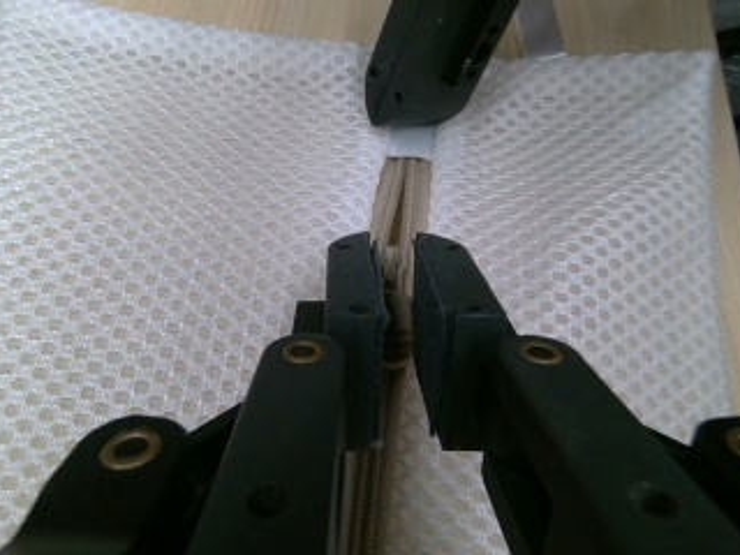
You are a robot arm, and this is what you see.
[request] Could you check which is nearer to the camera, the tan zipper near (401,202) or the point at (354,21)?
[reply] The tan zipper near (401,202), by the look of it.
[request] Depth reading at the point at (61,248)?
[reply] About 0.114 metres.
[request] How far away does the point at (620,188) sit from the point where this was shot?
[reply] Estimated at 0.135 metres.
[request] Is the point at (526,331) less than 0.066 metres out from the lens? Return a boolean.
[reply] false
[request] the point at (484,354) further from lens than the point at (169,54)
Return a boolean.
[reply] false
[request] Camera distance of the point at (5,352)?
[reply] About 0.104 metres from the camera.
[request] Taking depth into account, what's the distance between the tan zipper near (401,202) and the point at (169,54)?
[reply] That's roughly 0.079 metres.
